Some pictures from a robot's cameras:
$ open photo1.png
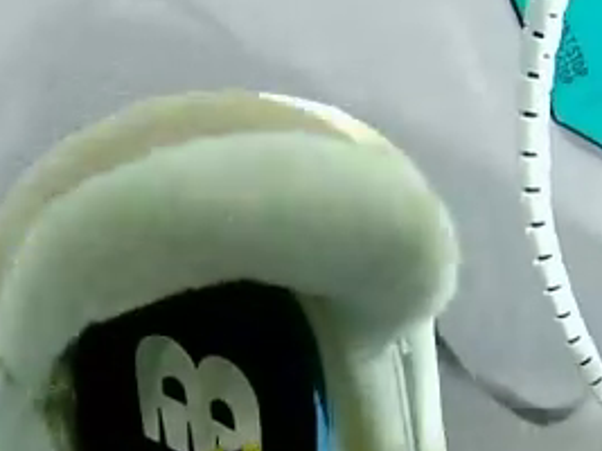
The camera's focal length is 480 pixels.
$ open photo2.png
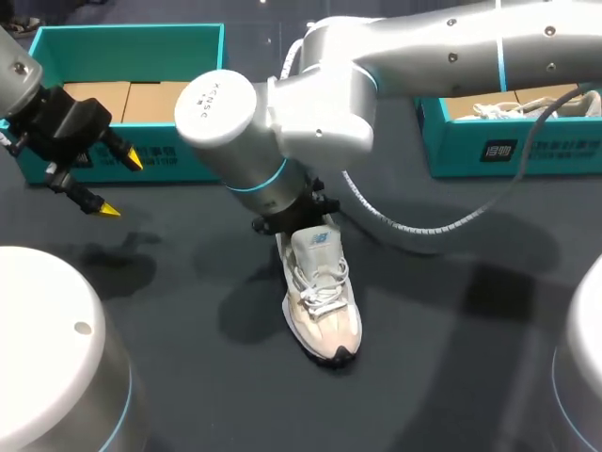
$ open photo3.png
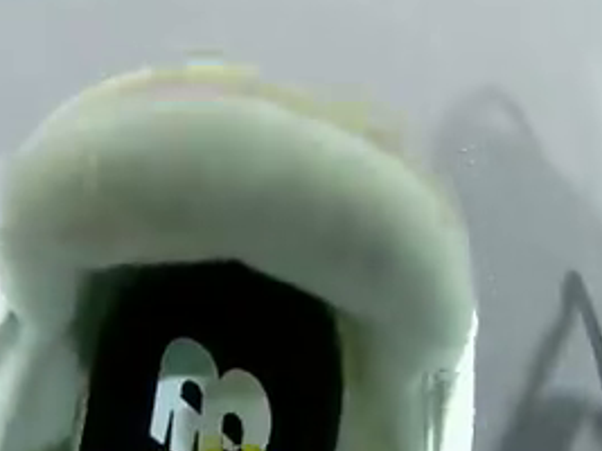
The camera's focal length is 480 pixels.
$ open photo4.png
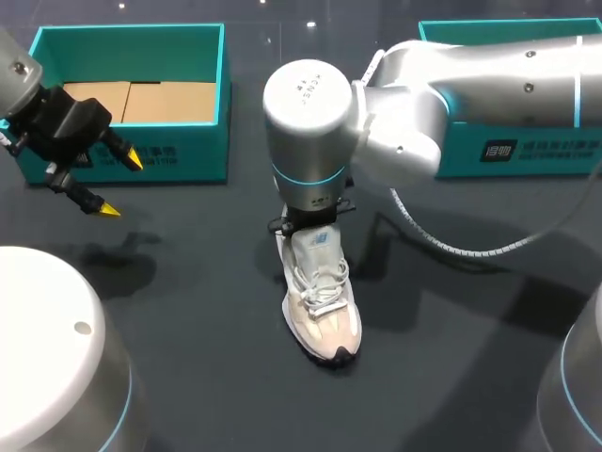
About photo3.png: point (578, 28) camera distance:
22.5 cm
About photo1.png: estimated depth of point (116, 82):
15.5 cm
